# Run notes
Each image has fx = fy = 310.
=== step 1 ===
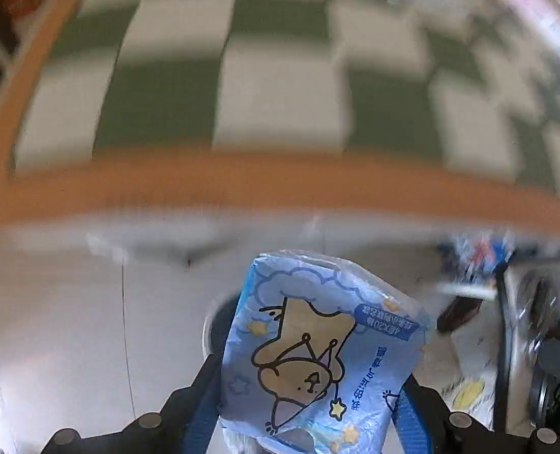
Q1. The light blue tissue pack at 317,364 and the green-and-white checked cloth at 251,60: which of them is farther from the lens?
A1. the green-and-white checked cloth

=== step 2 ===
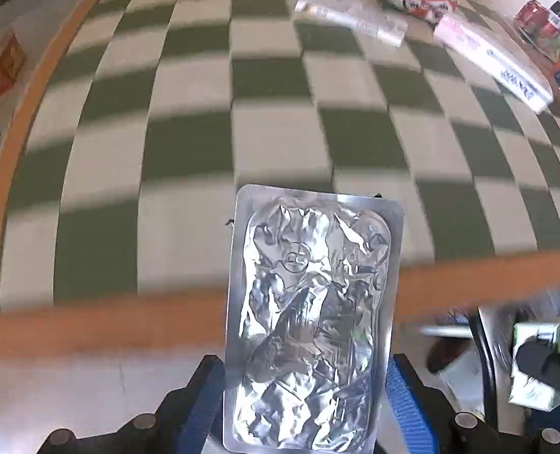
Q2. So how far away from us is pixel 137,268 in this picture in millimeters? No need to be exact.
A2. approx. 237mm

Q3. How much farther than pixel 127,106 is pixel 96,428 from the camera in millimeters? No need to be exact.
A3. approx. 432mm

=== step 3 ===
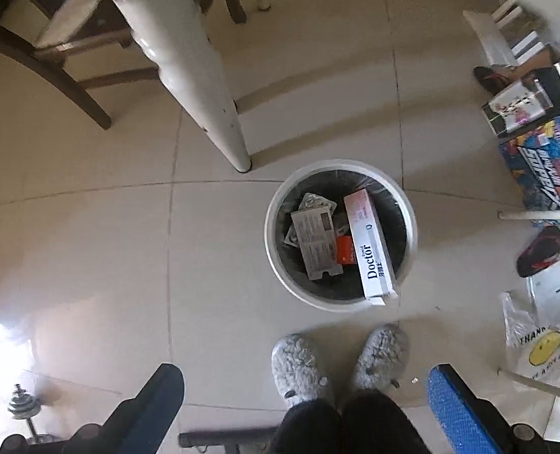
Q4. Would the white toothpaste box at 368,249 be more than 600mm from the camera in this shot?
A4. no

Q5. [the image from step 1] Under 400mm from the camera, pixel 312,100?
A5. yes

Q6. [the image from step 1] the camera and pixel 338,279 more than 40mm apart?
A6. yes

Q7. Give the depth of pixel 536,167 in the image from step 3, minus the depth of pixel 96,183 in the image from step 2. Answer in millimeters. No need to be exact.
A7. 386mm

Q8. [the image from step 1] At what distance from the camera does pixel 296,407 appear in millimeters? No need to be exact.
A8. approx. 93mm

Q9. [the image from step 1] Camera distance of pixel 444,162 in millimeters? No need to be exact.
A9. approx. 205mm

